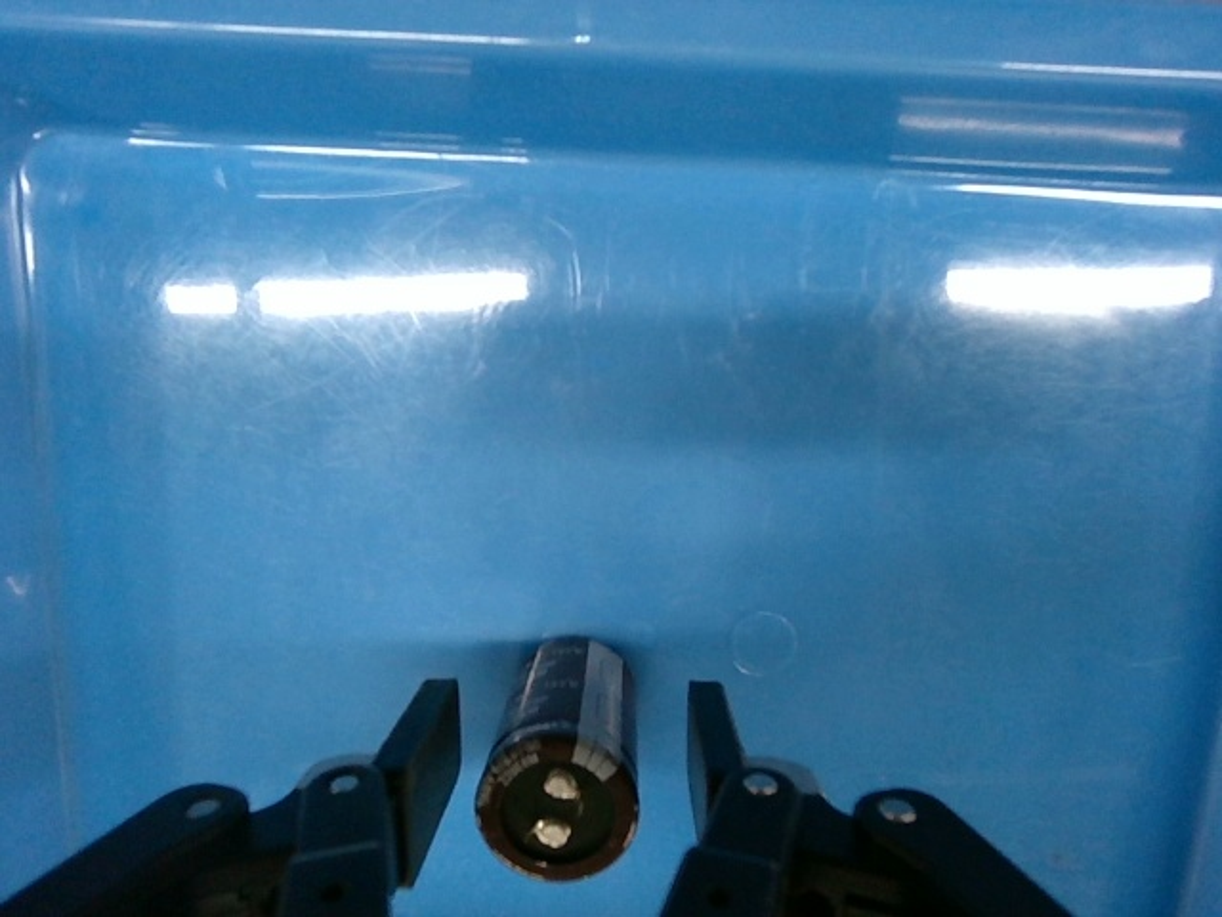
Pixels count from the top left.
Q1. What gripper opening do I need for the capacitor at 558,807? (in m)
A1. 0.028 meters

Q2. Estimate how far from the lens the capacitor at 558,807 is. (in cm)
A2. 13.5 centimeters

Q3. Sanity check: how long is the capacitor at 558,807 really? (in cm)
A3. 5.1 centimeters

